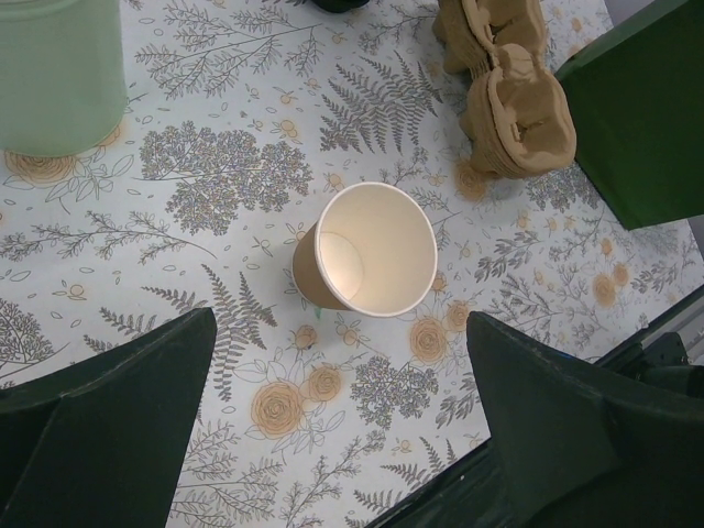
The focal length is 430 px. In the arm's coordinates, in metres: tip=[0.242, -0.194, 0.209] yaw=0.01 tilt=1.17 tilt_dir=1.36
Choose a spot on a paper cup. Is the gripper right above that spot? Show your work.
Paper cup: pixel (365, 261)
Spot straight below the gripper: (226, 347)
Gap right in the picture ~ 0.109 m
Gap up in the picture ~ 0.075 m
Picture right, in the arm's axes = (cos(yaw), sin(yaw)) = (cos(0.01), sin(0.01)) = (1.000, 0.010)
Picture up, in the arm's axes = (-sin(yaw), cos(yaw)) = (-0.010, 1.000)
Move = gap right * picture right + gap up * picture up = 0.109 * (1.000, 0.010) + 0.075 * (-0.010, 1.000) = (0.108, 0.076) m
Goal = tip + move = (0.242, -0.194) + (0.108, 0.076) = (0.350, -0.118) m
Length of the move = sqrt(0.108**2 + 0.076**2) = 0.132 m
Lined up (within 0.02 m)? 0.132 >= 0.02, so no
